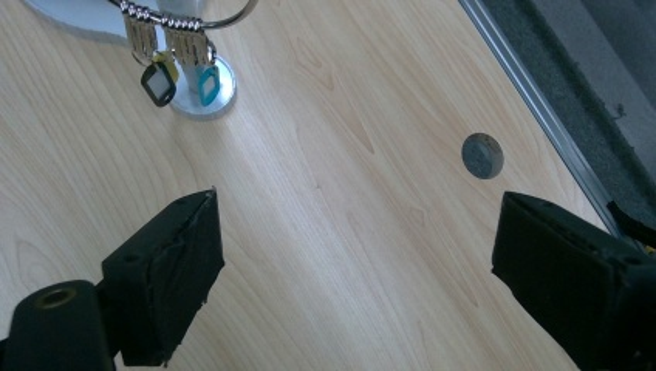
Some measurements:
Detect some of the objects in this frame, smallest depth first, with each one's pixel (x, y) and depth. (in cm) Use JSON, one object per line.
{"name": "metal key ring holder", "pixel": [184, 71], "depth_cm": 24.7}
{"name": "teal key tag", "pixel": [209, 76], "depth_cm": 26.0}
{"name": "round metal stand", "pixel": [186, 102], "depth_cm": 27.9}

